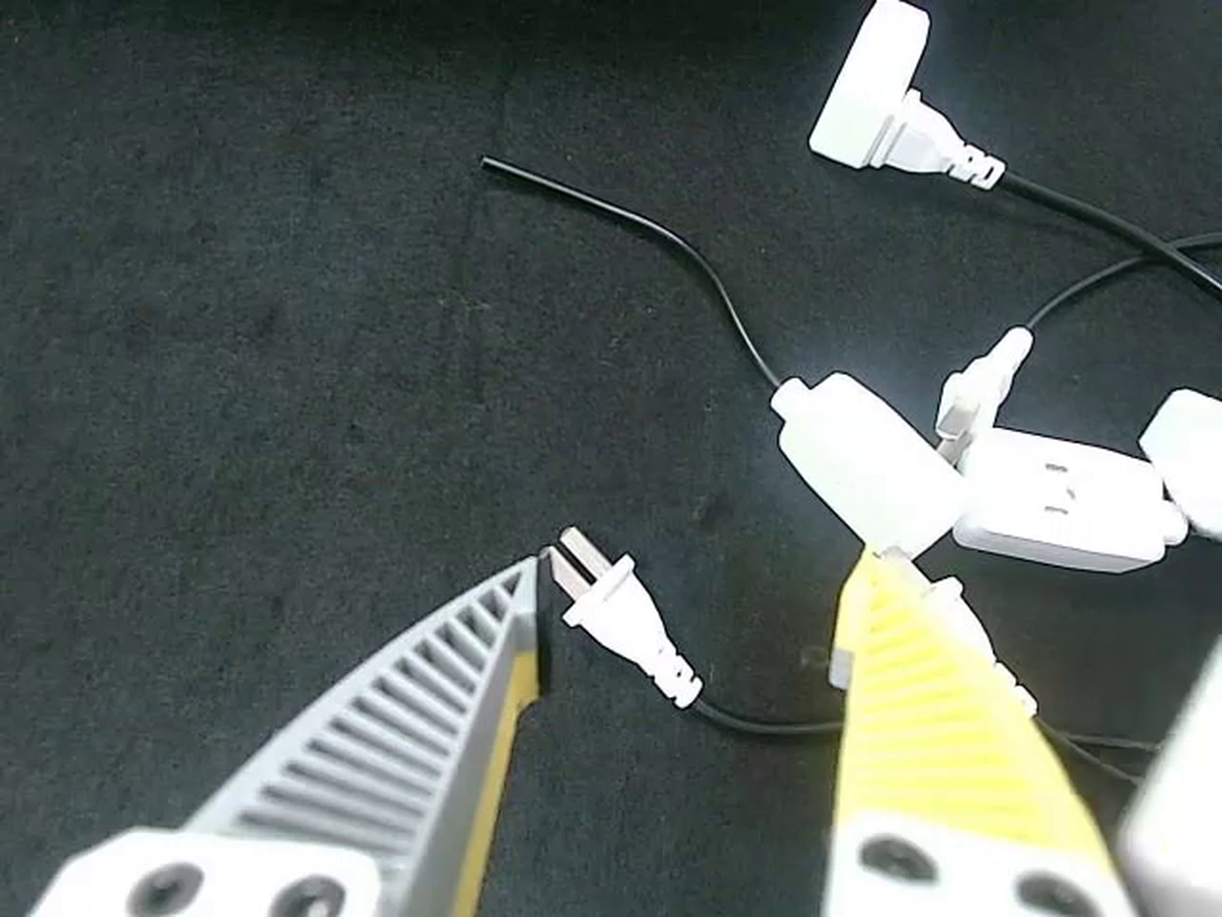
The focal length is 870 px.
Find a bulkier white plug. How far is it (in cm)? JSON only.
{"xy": [863, 461], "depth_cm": 22.6}
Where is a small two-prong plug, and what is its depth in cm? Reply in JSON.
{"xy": [617, 608], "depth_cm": 22.3}
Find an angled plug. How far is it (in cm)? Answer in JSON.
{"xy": [894, 106], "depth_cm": 26.9}
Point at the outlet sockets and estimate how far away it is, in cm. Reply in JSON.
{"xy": [1062, 499], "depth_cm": 22.8}
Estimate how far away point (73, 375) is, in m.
0.254
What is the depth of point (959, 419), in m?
0.239
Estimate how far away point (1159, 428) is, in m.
0.252
